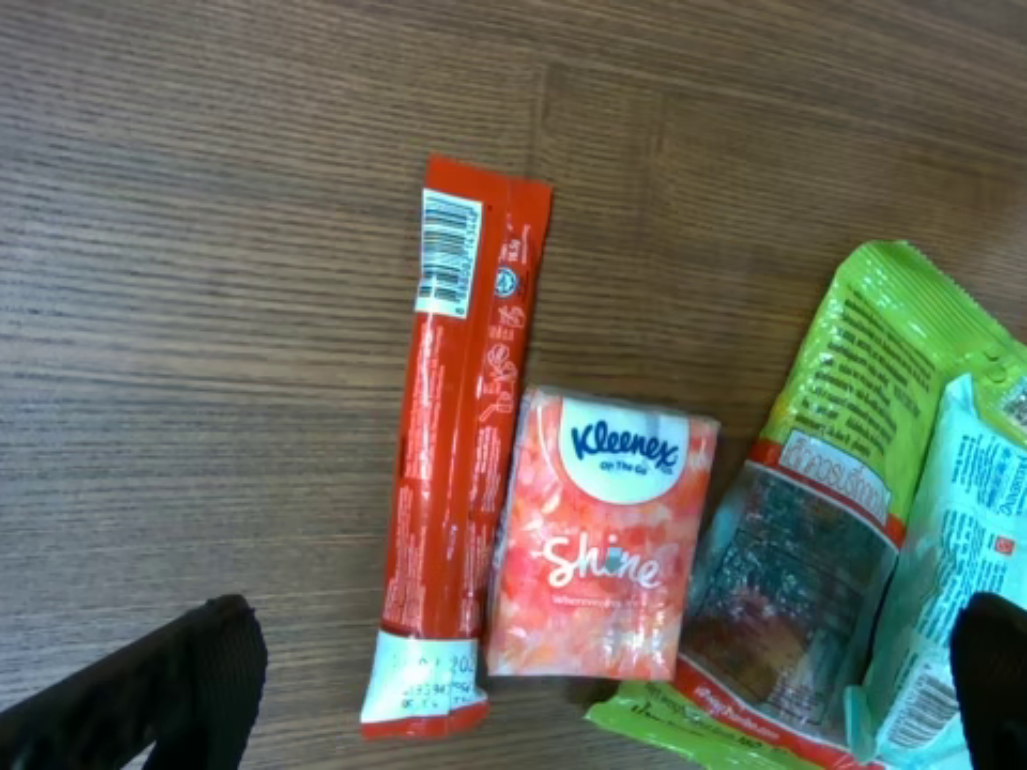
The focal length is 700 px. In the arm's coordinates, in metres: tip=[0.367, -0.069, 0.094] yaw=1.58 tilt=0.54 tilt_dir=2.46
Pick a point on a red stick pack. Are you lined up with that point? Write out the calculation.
Red stick pack: at (484, 223)
Where the gripper would land: (480, 496)
Gap right in the picture: about 0.002 m
Gap up in the picture: about 0.073 m
Picture right, in the arm's axes = (cos(yaw), sin(yaw)) = (cos(1.58), sin(1.58)) = (-0.009, 1.000)
Picture up, in the arm's axes = (-sin(yaw), cos(yaw)) = (-1.000, -0.009)
Move = gap right * picture right + gap up * picture up = 0.002 * (-0.009, 1.000) + 0.073 * (-1.000, -0.009) = (-0.073, 0.001) m
Goal = tip + move = (0.367, -0.069) + (-0.073, 0.001) = (0.294, -0.068) m
Length of the move = sqrt((-0.073)^2 + 0.001^2) = 0.073 m
Lined up (within 0.02 m)? 0.073 >= 0.02, so no
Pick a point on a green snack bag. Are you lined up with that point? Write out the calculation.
Green snack bag: at (803, 542)
Where the gripper would land: (480, 496)
Gap right in the picture: about 0.094 m
Gap up in the picture: about -0.018 m
Picture right, in the arm's axes = (cos(yaw), sin(yaw)) = (cos(1.58), sin(1.58)) = (-0.009, 1.000)
Picture up, in the arm's axes = (-sin(yaw), cos(yaw)) = (-1.000, -0.009)
Move = gap right * picture right + gap up * picture up = 0.094 * (-0.009, 1.000) + (-0.018) * (-1.000, -0.009) = (0.017, 0.094) m
Goal = tip + move = (0.367, -0.069) + (0.017, 0.094) = (0.384, 0.025) m
Length of the move = sqrt(0.017^2 + 0.094^2) = 0.096 m
Lined up (within 0.02 m)? 0.096 >= 0.02, so no
